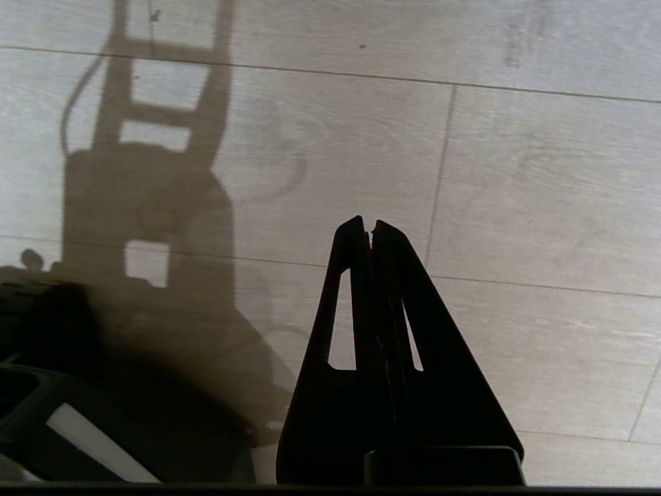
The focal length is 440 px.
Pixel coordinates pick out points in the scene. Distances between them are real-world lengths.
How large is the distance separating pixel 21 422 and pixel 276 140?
1.028 feet

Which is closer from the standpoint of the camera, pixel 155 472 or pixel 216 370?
pixel 155 472

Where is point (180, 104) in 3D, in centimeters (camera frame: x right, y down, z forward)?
(-15.0, -14.3, 44.3)

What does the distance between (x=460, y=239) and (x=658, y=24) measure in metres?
0.260

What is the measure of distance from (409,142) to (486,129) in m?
0.076

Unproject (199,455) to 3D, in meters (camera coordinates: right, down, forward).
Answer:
(-0.142, 0.224, 0.479)

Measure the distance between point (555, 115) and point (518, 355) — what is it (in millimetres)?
272

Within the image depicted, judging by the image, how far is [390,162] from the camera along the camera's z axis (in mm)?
451

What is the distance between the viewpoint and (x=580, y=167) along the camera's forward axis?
0.441m

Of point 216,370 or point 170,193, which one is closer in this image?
point 170,193

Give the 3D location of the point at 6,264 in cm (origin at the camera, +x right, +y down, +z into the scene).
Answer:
(-37.8, 2.0, 51.6)

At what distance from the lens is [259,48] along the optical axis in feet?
1.380

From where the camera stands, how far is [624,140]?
1.410 ft

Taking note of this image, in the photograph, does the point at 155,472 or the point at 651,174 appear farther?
the point at 651,174

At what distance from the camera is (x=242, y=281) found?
0.507 m

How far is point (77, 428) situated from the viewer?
32.4 cm

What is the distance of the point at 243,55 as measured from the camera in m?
0.423

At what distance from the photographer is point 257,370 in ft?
1.796

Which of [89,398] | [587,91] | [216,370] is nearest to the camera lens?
[89,398]

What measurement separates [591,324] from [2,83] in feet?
2.223

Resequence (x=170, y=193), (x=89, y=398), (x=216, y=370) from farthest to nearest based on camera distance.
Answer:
1. (x=216, y=370)
2. (x=170, y=193)
3. (x=89, y=398)

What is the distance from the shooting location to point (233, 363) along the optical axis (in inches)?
21.50

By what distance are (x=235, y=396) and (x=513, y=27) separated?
0.510 meters
